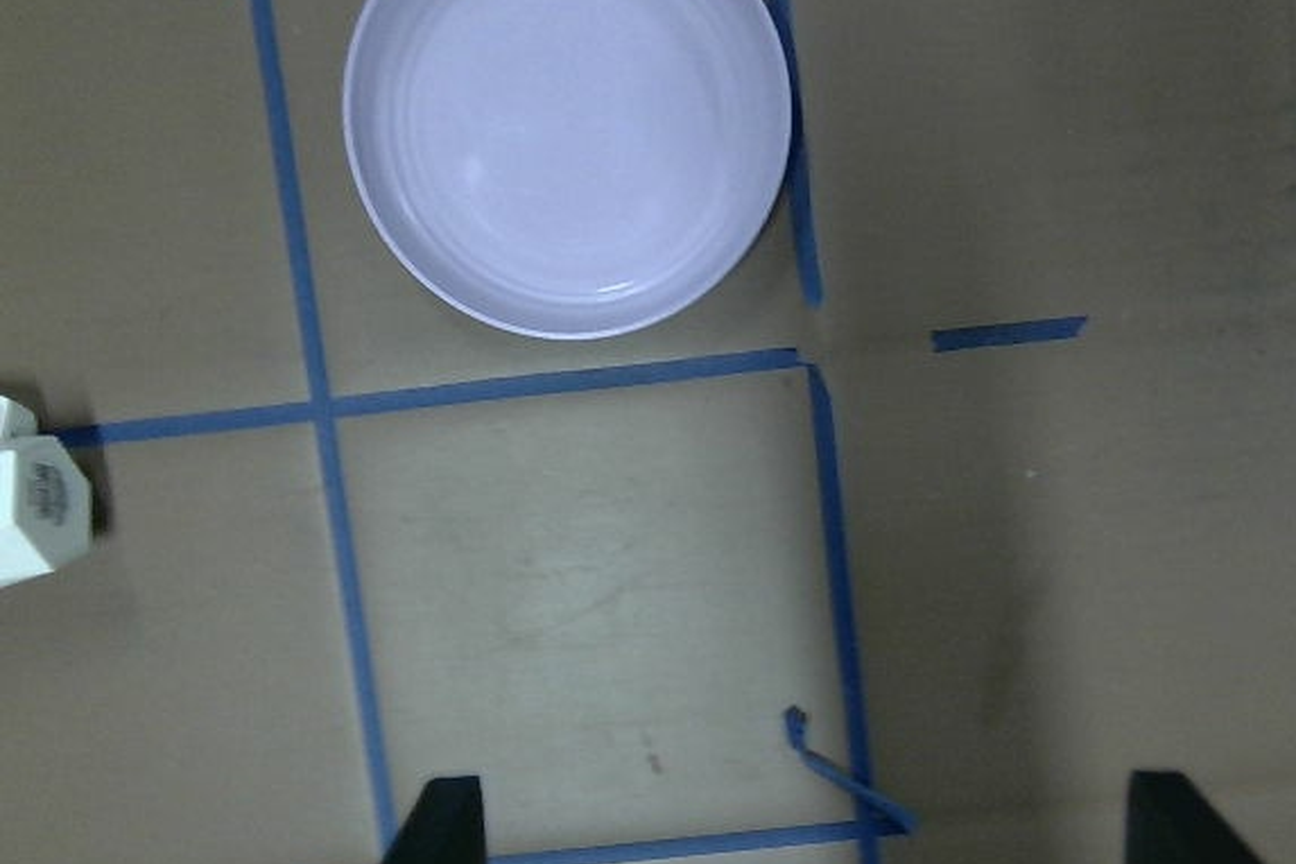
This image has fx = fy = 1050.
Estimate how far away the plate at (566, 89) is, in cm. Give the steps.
Actual size ≈ 19.9 cm
Edge pixels: (344, 109), (790, 109)
Apparent size = 790 − 344 = 446 px
Depth = focal length × actual size / apparent size = 1050 × 19.9 / 446 = 46.8 cm
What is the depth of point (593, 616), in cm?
51.6
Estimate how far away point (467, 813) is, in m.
0.135
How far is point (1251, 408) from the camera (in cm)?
50.3
